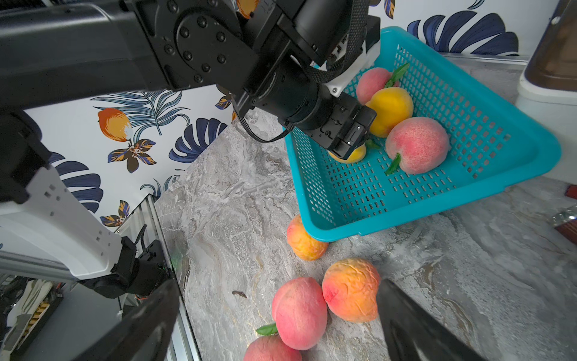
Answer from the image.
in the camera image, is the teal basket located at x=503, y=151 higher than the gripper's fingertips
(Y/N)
Y
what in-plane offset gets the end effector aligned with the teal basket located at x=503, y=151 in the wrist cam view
right by 10.0 inches and up by 0.4 inches
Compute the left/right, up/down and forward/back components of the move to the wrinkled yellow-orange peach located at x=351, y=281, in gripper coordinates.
right by 3.3 inches, down by 4.8 inches and forward by 3.9 inches
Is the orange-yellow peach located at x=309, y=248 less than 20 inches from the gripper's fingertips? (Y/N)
Y
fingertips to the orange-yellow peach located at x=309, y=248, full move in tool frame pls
right by 1.7 inches, down by 5.3 inches and forward by 6.3 inches
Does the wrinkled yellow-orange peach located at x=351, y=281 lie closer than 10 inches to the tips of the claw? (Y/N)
Y
